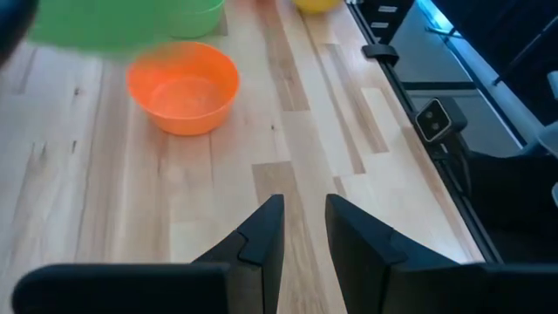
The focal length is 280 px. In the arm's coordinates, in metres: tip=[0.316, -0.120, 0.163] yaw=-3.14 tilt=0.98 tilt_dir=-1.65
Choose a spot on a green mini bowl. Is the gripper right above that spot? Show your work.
Green mini bowl: pixel (196, 20)
Spot straight below the gripper: (270, 294)
Offset right in the image ≈ -0.113 m
Offset up in the image ≈ 0.329 m
Image right, in the arm's axes = (cos(yaw), sin(yaw)) = (cos(-3.14), sin(-3.14)) = (-1.000, -0.002)
Image up, in the arm's axes = (-sin(yaw), cos(yaw)) = (0.002, -1.000)
Move = offset right · image right + offset up · image up = -0.113 · (-1.000, -0.002) + 0.329 · (0.002, -1.000) = (0.114, -0.329) m
New position = tip + move = (0.316, -0.120) + (0.114, -0.329) = (0.430, -0.449) m
Distance to move = √(0.114² + (-0.329)²) = 0.348 m
Lined up (within 0.02 m)? 0.348 ≥ 0.02, so no
